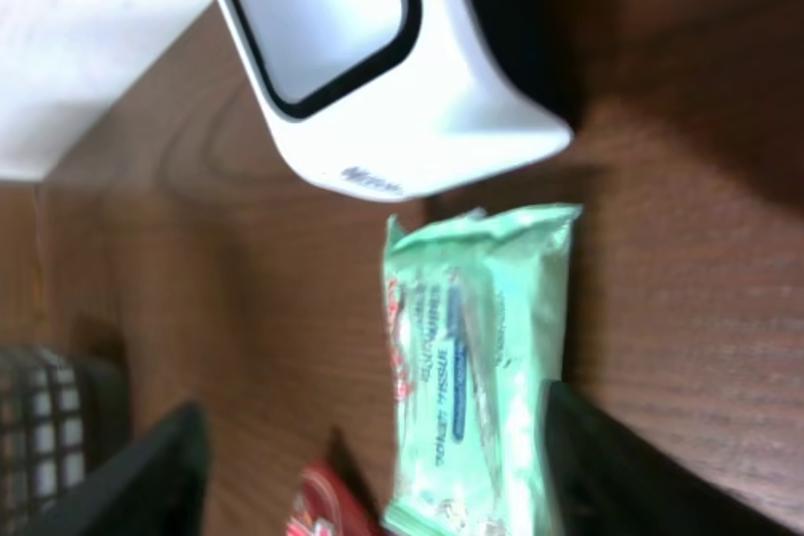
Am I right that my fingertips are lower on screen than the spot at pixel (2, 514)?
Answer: no
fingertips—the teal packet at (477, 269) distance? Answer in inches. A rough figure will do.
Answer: 3
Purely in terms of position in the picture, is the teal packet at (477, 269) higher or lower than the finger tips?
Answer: higher
